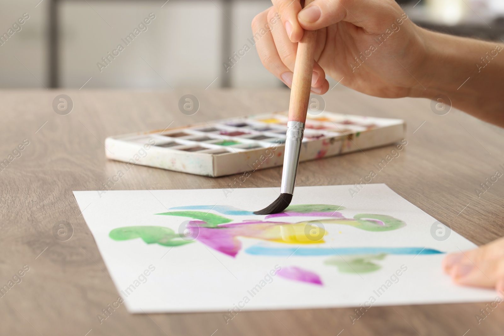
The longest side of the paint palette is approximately 0.252 metres.
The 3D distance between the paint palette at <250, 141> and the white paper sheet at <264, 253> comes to 0.211 metres.
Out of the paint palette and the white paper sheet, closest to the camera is the white paper sheet.
